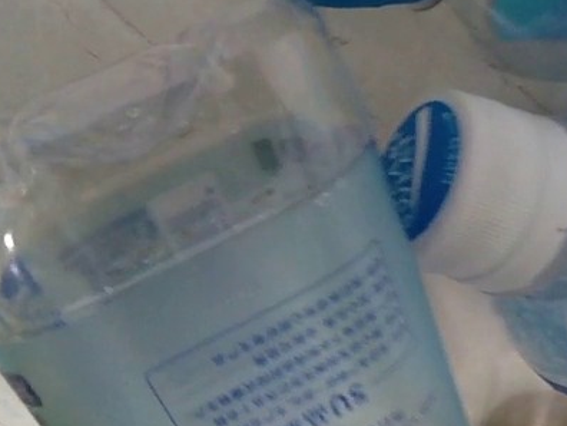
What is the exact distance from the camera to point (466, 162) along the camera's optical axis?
0.267ft

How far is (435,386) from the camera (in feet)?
0.256

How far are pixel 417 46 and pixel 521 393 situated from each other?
99 millimetres

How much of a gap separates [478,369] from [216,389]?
105 mm

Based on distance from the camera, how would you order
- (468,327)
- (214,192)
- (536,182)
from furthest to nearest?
(468,327), (536,182), (214,192)

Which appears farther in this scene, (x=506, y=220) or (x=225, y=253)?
(x=506, y=220)

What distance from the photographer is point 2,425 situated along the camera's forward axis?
0.116m

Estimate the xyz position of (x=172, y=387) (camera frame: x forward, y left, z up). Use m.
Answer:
(0.063, 0.013, -0.020)

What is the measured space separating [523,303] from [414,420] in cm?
3.7

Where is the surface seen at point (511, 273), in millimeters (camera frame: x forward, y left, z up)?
(87, -36, -9)

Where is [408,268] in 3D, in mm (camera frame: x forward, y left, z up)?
(75, -17, -7)

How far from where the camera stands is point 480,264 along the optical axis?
3.41 inches

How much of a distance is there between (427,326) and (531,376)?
96 mm

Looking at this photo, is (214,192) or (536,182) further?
(536,182)

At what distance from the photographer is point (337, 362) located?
0.068m

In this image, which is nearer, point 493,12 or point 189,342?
point 189,342

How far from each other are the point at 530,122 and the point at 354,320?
44 mm

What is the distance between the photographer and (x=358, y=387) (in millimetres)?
70

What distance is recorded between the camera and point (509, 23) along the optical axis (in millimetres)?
116

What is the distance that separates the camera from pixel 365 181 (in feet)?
0.227

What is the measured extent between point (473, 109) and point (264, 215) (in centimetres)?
4.1

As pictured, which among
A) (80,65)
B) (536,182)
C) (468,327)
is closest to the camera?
(536,182)

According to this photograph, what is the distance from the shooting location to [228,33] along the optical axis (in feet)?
0.356
